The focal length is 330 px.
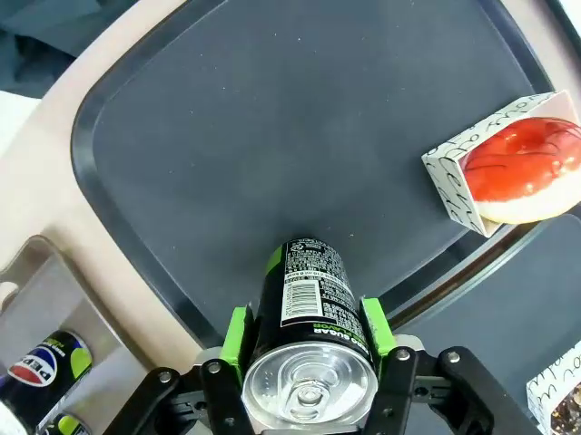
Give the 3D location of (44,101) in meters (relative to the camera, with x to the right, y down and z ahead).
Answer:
(-0.211, -0.104, 0.211)

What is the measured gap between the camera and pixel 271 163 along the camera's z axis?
0.706 feet

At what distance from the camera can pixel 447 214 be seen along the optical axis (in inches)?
8.57

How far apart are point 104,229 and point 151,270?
0.051 meters

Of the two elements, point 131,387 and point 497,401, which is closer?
point 497,401

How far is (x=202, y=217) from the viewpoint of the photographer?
225 millimetres

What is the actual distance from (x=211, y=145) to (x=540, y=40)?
0.278 metres

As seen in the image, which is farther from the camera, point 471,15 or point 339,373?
point 471,15

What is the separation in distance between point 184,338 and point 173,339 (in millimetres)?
10

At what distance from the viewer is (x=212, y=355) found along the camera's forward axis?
4.30 inches

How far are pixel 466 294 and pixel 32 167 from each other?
0.381m

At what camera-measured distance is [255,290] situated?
235mm

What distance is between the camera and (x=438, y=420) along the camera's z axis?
263mm

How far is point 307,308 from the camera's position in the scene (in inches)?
4.64

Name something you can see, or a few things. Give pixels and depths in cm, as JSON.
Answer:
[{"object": "black drink can", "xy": [307, 285], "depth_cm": 13.6}]

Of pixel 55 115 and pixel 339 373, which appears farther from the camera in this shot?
pixel 55 115

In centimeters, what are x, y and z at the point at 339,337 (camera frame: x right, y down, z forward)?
(1.6, 3.8, 10.3)

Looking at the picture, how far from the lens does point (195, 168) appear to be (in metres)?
0.218
